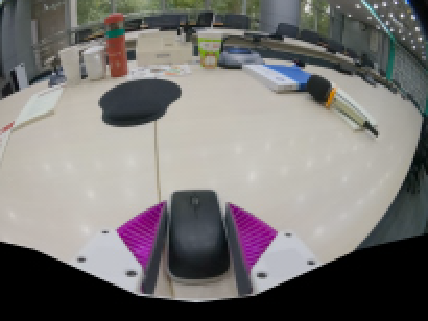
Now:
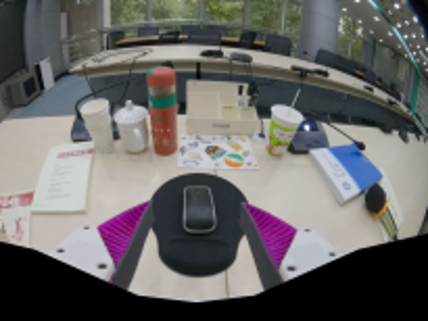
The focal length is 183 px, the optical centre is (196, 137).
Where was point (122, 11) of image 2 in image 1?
[88, 13]
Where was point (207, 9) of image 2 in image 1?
[172, 2]
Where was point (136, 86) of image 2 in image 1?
hidden
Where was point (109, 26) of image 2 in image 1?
[76, 25]
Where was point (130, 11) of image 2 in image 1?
[95, 12]
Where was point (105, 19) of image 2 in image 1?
[72, 21]
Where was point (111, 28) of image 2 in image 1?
[79, 27]
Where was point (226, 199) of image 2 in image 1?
[161, 86]
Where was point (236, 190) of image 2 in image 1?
[171, 82]
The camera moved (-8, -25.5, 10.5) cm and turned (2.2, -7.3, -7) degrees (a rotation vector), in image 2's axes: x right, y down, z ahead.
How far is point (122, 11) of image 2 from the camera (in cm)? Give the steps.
Same point in image 1: (88, 13)
Lens distortion: too large to triangulate
Estimated depth ≈ 380.9 cm
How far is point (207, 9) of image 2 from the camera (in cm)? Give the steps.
Same point in image 1: (172, 2)
Lens distortion: too large to triangulate
Estimated depth ≈ 411.4 cm
